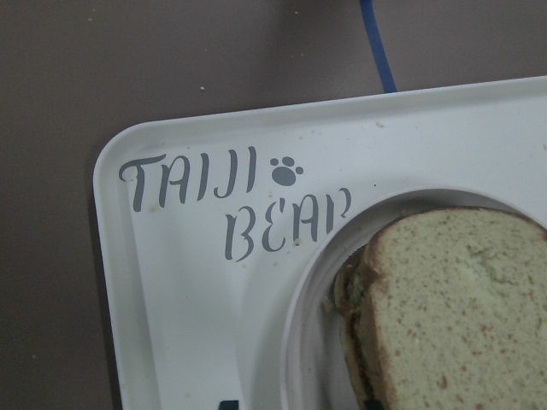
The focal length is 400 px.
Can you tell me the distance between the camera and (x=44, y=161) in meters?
0.223

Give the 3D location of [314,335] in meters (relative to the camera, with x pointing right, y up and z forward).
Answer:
(0.022, -0.070, 0.217)

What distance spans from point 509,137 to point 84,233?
28.8cm

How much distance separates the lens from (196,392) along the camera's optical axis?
0.657 ft

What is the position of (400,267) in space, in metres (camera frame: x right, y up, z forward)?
(0.058, -0.028, 0.183)

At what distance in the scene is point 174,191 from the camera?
0.752ft

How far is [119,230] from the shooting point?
0.217 m

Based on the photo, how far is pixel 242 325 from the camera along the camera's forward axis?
214 mm

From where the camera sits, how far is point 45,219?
0.700 feet

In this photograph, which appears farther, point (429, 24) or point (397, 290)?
point (429, 24)

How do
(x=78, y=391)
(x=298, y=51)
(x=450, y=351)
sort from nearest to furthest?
(x=450, y=351), (x=78, y=391), (x=298, y=51)

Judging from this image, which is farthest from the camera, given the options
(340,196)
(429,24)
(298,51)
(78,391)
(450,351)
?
(429,24)

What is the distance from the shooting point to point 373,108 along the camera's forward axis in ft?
0.881

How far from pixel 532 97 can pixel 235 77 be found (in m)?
0.225

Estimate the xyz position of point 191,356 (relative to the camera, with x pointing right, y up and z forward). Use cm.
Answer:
(-4.3, -7.7, 20.5)

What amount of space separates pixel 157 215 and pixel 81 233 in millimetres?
41

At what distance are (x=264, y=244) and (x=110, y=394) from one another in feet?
0.355

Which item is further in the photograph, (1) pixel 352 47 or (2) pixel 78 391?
(1) pixel 352 47

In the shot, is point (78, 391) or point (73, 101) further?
point (73, 101)

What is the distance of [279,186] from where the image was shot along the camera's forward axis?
24.3 centimetres

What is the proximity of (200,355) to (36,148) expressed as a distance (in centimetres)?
14.7

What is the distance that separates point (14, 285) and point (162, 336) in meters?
0.079

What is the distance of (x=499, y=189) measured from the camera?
0.886ft
